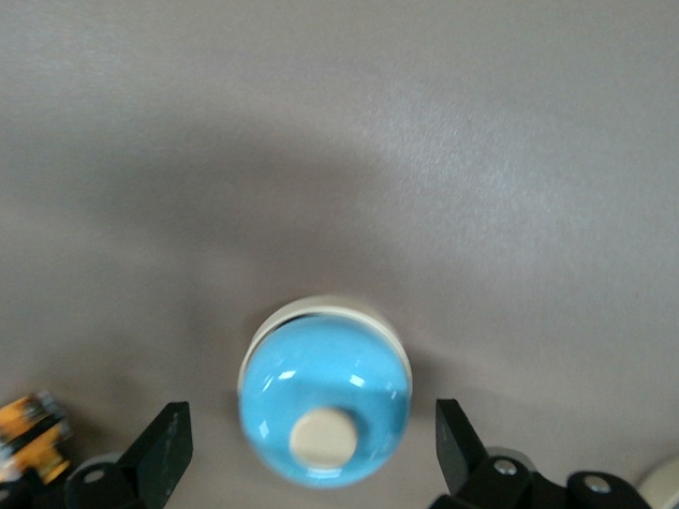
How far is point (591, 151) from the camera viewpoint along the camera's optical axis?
146 mm

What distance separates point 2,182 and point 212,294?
0.086 metres

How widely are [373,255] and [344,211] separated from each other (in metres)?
0.020

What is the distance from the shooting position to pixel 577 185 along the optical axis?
0.149 metres

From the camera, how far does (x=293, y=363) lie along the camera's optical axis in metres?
0.123

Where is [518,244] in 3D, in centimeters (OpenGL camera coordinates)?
(6.6, 0.4, -15.3)

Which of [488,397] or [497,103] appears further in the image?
[488,397]

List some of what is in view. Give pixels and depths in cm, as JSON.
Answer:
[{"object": "bell", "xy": [325, 407], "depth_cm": 11.9}]

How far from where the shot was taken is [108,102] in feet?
0.477

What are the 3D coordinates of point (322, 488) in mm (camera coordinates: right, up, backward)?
(-7, -98, -172)

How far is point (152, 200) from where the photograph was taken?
15.1cm

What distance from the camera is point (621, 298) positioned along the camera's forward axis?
0.512 feet

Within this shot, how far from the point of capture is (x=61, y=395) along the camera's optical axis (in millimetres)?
165

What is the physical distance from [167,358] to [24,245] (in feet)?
0.222

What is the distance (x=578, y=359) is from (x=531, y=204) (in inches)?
2.55

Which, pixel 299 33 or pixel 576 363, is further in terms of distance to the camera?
pixel 576 363

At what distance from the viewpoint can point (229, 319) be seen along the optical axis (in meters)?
0.159
